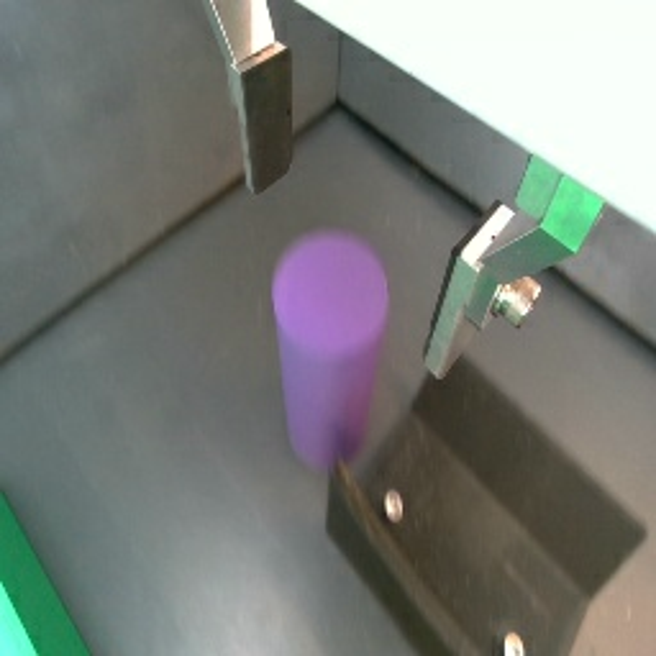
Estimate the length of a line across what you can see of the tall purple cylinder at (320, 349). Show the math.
Physical span ≈ 4.2 cm
Edges: (280, 349), (377, 349)
Span in the image = 377 - 280 = 97 px
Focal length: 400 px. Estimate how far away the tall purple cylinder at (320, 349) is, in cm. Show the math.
Depth = focal length * physical span / span in the image = 400 * 4.2 / 97 = 17.3 cm
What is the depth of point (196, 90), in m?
0.32
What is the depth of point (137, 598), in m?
0.21
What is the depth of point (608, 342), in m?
0.28
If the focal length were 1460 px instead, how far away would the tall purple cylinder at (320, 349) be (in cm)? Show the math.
Depth = focal length * physical span / span in the image = 1460 * 4.2 / 97 = 63.2 cm
